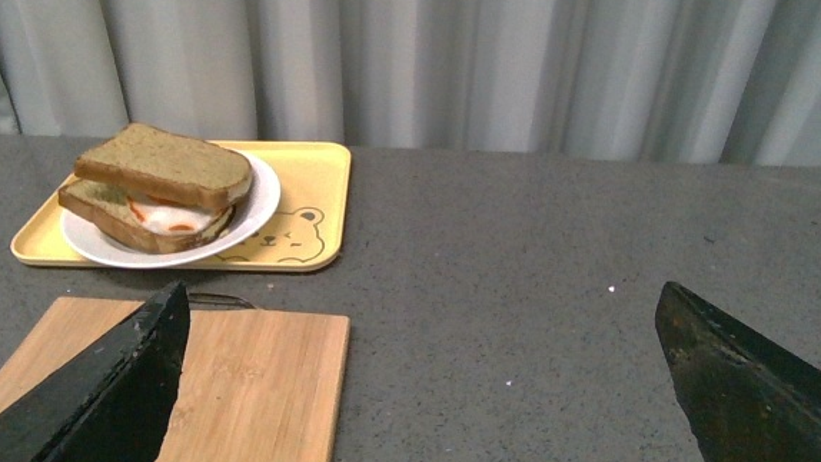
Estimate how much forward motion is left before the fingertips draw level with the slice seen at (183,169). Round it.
15 in
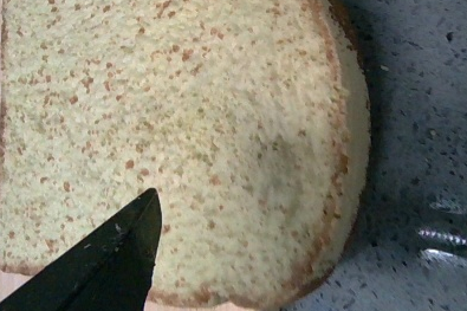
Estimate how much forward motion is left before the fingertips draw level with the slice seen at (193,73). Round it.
2 in
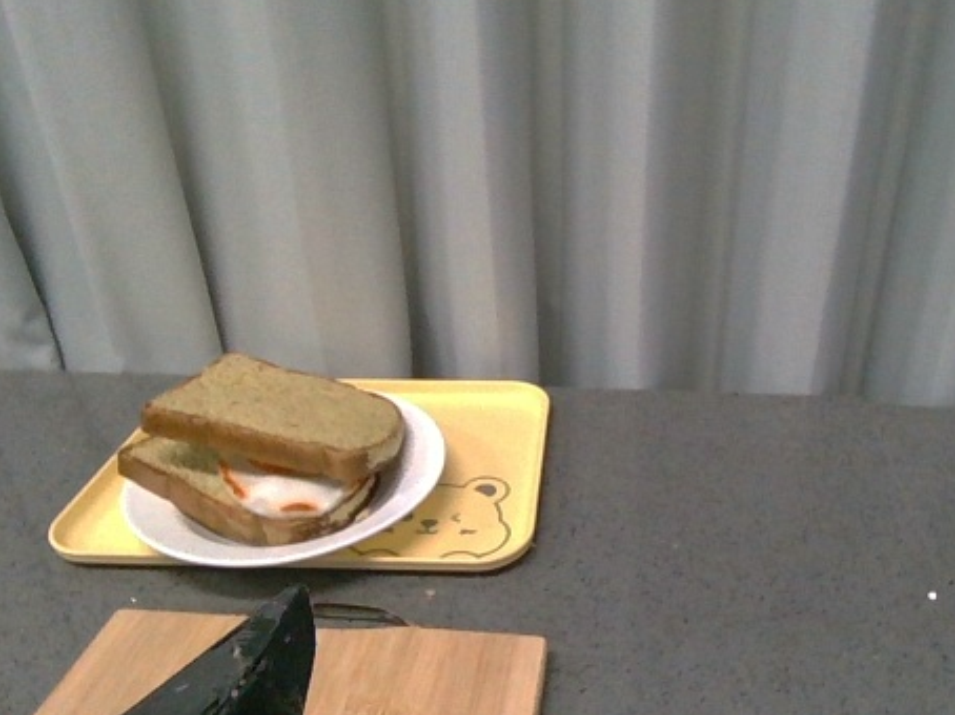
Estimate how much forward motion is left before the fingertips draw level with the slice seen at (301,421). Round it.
14 in
